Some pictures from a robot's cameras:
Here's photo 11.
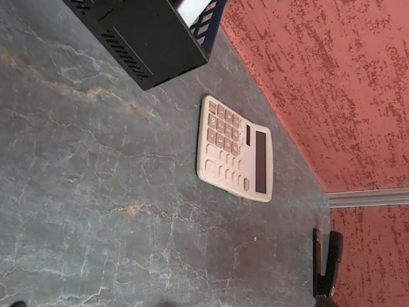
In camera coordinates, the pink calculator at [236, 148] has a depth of 17 inches.
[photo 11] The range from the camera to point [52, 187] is 8 inches.
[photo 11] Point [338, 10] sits 19 inches from the camera.
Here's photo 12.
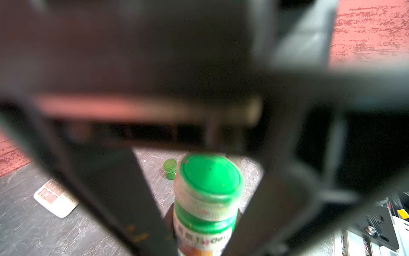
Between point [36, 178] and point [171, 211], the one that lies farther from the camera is point [36, 178].
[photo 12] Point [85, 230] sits 11 inches from the camera.
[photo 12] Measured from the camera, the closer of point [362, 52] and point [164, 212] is point [164, 212].
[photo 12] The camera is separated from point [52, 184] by 13 inches.
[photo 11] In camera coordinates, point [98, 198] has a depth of 10 inches.
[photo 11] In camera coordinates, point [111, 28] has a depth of 10 inches.
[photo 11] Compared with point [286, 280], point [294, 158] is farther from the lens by 6 inches.
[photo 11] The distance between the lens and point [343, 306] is 33 inches.
